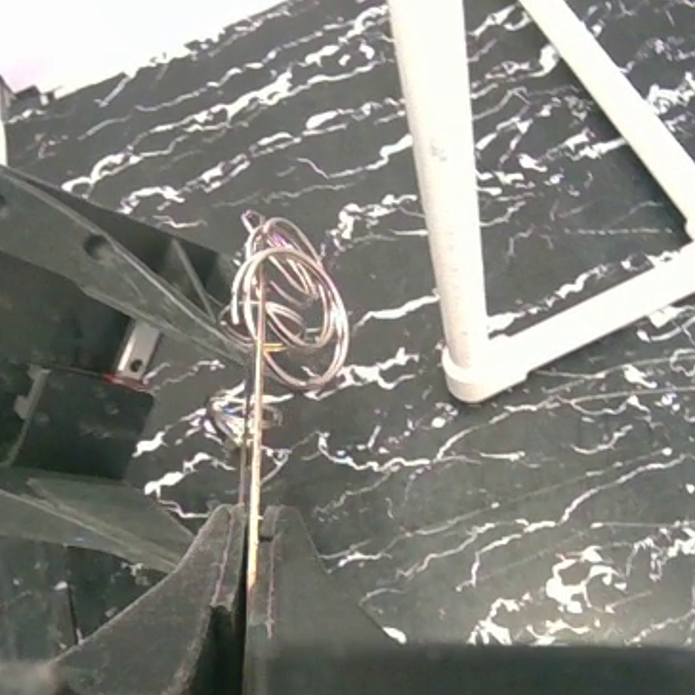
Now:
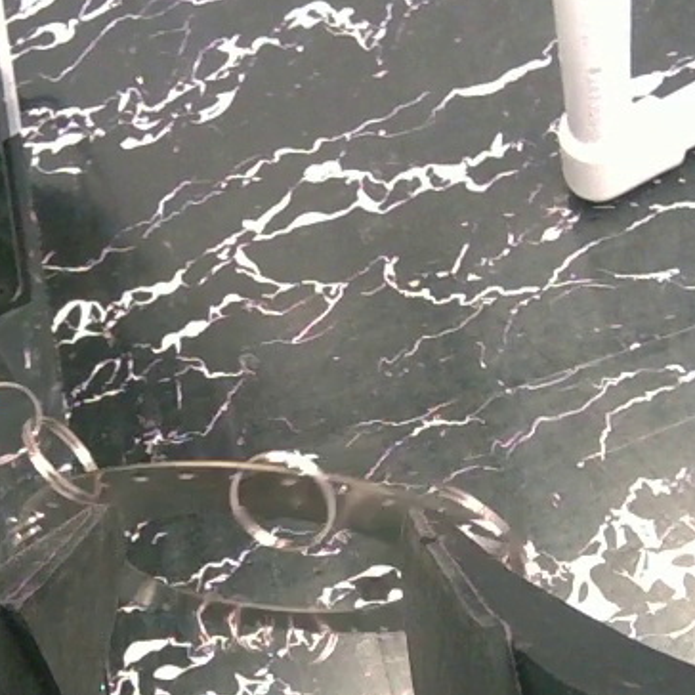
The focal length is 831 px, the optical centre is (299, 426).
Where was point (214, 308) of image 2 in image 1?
[188, 463]
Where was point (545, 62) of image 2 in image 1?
[433, 298]
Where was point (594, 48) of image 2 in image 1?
[463, 323]
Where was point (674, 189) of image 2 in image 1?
[521, 396]
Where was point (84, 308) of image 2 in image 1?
hidden
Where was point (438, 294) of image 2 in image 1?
[358, 462]
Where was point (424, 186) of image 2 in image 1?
[348, 381]
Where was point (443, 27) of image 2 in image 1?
[363, 266]
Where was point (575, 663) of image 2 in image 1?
on the gripper
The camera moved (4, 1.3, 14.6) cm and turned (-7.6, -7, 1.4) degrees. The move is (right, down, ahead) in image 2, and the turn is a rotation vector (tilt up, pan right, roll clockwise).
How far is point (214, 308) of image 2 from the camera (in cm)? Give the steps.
Same point in image 1: (188, 463)
Lens distortion: small
With the camera's turn undone = (188, 463) rotated by (7.6, 7, -1.4) degrees = (290, 354)
Parallax in x = 290 − 214 = 76 px
Pixels from centre = 290 − 299 = -9 px
Depth = (focal length × move right − pixels from centre × move ahead) / parallax = (831 × 4 − (-9) × 14.6) / 76 = (3324 − (-131.4)) / 76 = 3455.4 / 76 = 45.5 cm
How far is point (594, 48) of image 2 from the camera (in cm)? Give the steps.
Same point in image 1: (463, 323)
Lens distortion: small
With the camera's turn undone = (463, 323) rotated by (7.6, 7, -1.4) degrees = (574, 197)
Parallax in y = 197 − 48 = 149 px
Pixels from centre = 197 − 426 = -229 px
Depth = (focal length × move down − pixels from centre × move ahead) / parallax = (831 × 1.3 − (-229) × 14.6) / 149 = (1080.3 − (-3343.4)) / 149 = 4423.7 / 149 = 29.7 cm
